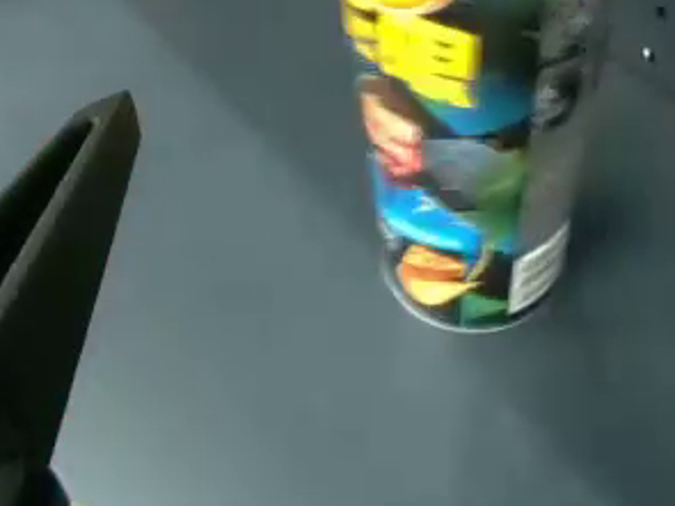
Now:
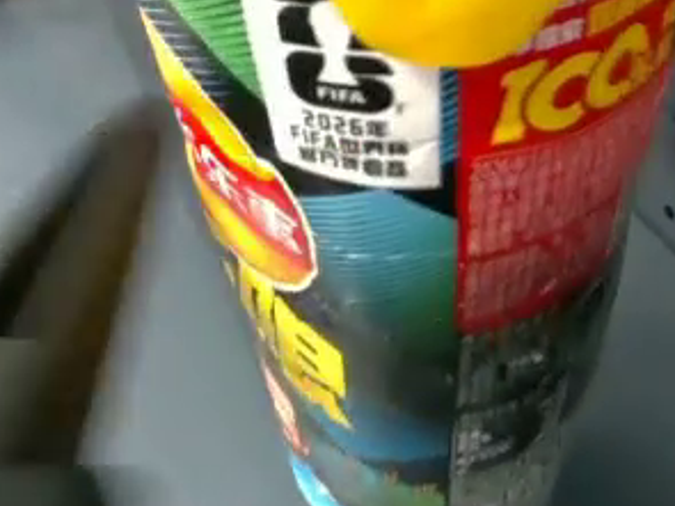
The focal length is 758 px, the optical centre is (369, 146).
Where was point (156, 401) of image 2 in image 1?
[241, 240]
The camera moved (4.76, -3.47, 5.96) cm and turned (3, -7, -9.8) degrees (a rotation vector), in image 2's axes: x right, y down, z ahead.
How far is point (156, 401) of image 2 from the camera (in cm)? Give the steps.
In image 1: (241, 240)
Lens distortion: small
With the camera's turn undone = (241, 240) rotated by (-3, 7, 9.8) degrees = (316, 264)
Parallax in x = 316 - 156 = 160 px
Pixels from centre = 316 - 369 = -53 px
Depth = (focal length * move right - pixels from centre * move ahead) / parallax = (758 * 4.76 - (-53) * 5.96) / 160 = (3608.08 - (-315.88)) / 160 = 3923.96 / 160 = 24.5 cm
